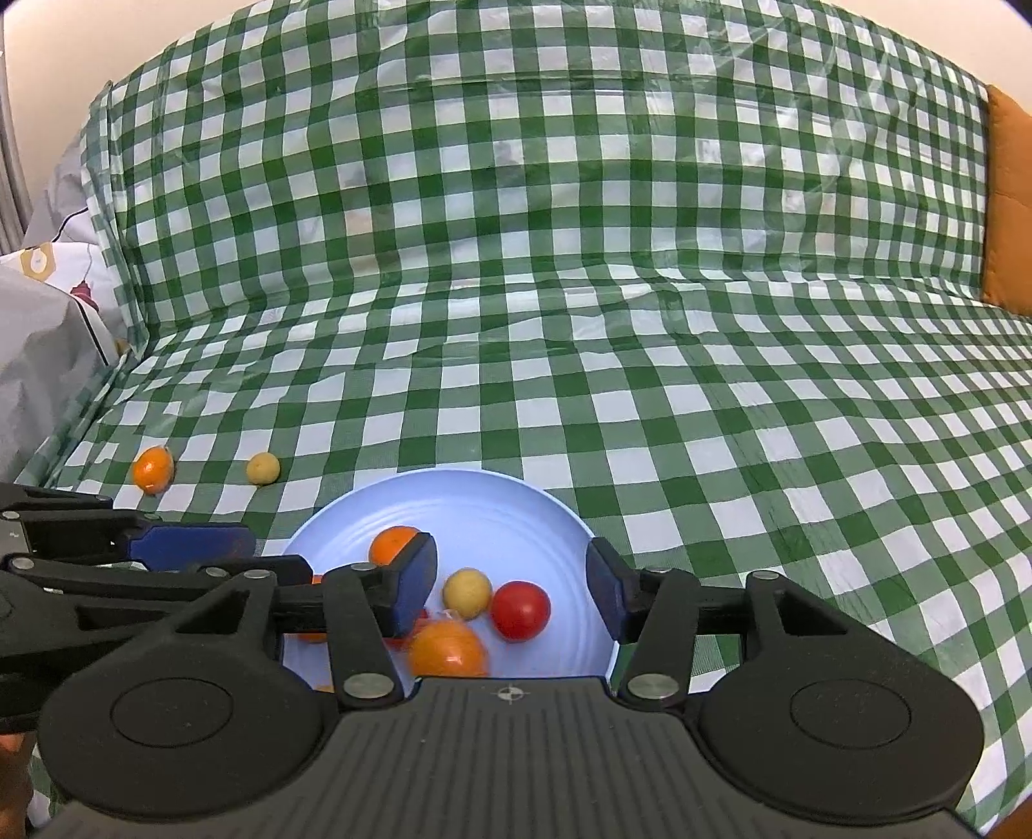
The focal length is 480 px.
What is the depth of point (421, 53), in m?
0.419
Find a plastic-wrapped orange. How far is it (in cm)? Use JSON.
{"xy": [446, 648], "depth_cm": 20.5}
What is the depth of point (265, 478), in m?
0.344
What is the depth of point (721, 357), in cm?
42.1
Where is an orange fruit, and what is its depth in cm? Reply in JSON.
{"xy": [152, 470], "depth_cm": 32.7}
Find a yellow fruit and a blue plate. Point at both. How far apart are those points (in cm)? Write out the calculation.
Yellow fruit: pixel (467, 590), depth ≈ 24.7 cm
Blue plate: pixel (489, 523), depth ≈ 29.9 cm
Offset in the image plane ≈ 2.9 cm
Depth offset = 29.9 - 24.7 = 5.2 cm
Distance = √(offset in the image plane² + depth offset²) = √(2.9² + 5.2²) = 6.0 cm
